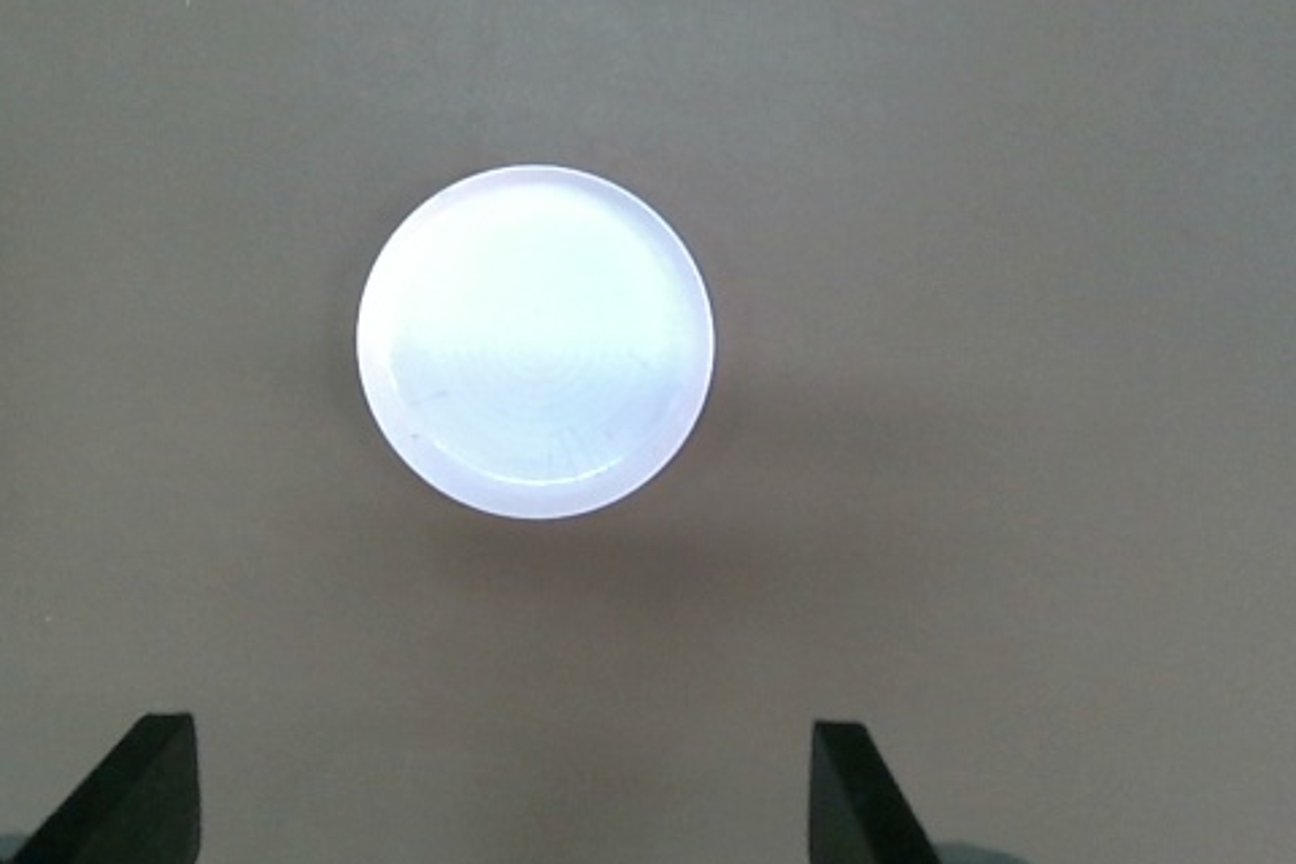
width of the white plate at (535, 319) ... 18.4 centimeters
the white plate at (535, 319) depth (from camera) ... 54.8 centimeters
